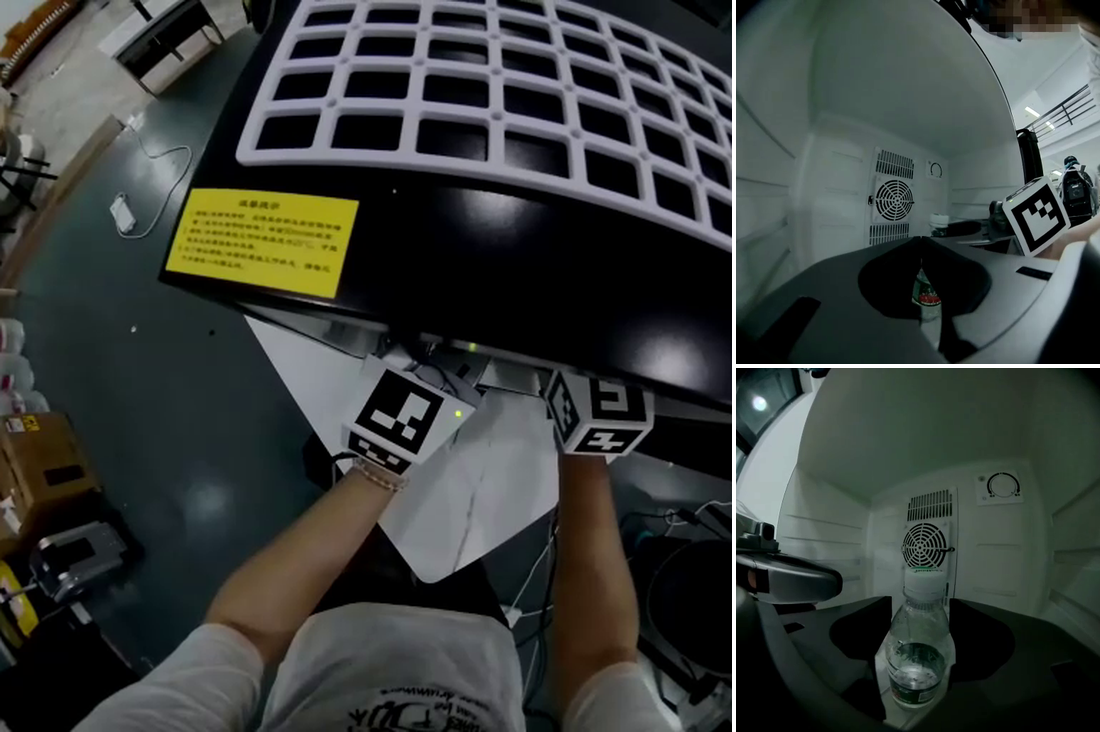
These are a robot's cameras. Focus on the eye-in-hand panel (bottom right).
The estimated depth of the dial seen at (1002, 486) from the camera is 11.1cm.
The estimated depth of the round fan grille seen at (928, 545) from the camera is 15.3cm.
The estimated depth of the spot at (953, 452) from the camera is 11.6cm.
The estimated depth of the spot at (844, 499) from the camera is 20.1cm.
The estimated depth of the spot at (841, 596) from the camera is 20.4cm.
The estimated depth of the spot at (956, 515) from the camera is 14.4cm.
